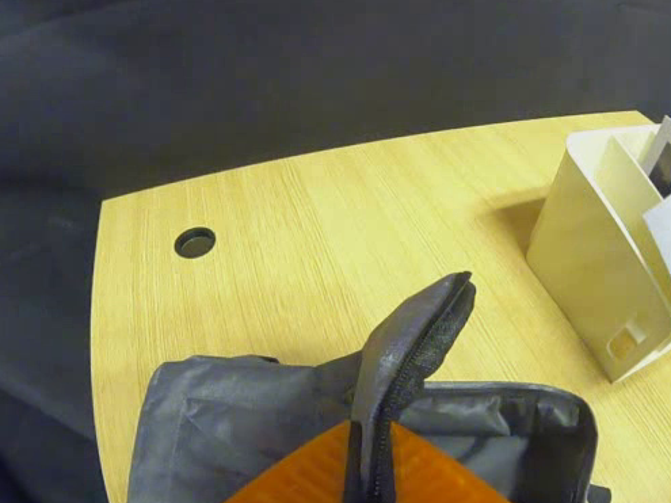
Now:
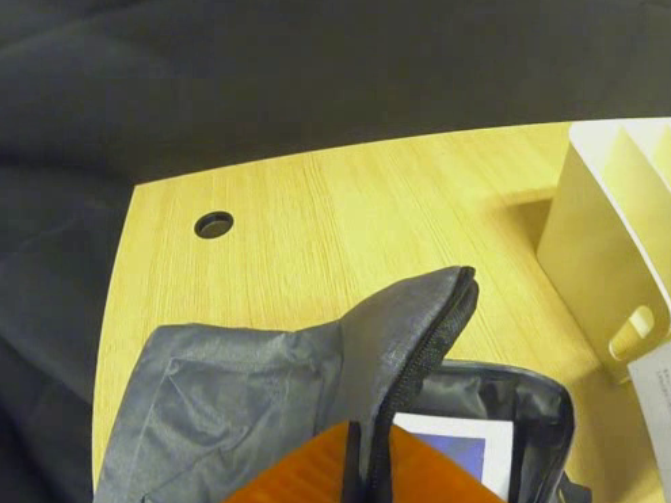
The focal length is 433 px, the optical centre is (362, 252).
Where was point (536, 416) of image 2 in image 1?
[557, 429]
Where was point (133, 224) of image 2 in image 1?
[106, 243]
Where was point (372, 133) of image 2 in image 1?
[349, 137]
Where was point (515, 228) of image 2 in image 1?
[504, 233]
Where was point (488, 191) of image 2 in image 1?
[473, 195]
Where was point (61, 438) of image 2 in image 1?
[47, 466]
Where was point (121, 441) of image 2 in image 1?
[145, 486]
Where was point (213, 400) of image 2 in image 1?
[240, 440]
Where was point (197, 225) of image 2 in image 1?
[176, 243]
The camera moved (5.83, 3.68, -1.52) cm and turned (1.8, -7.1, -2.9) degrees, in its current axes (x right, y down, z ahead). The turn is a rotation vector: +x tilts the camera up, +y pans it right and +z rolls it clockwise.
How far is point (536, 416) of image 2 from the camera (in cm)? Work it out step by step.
In image 1: (557, 429)
Lens distortion: too large to triangulate
Depth by eye ~ 29.5 cm
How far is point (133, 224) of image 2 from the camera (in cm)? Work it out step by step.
In image 1: (106, 243)
Lens distortion: too large to triangulate
Depth by eye ~ 59.9 cm
